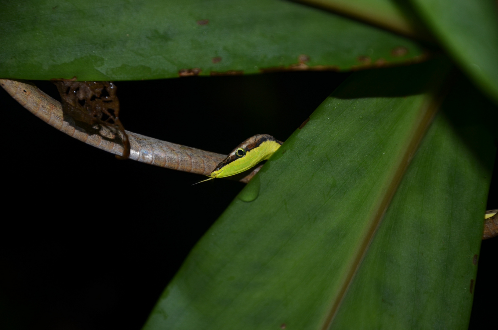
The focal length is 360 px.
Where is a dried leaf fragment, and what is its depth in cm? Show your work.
Location: (93, 104)
Opposite edges: (53, 79), (129, 141)
Size in pixels = √((129 − 53)² + (141 − 79)²) = 98 px
Real size ≈ 2.5 cm
Distance = focal length × real size / size in pixels = 360 × 2.5 / 98 = 9.2 cm
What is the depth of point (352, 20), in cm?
7.4
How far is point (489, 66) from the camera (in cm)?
5.7
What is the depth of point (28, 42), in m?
0.08
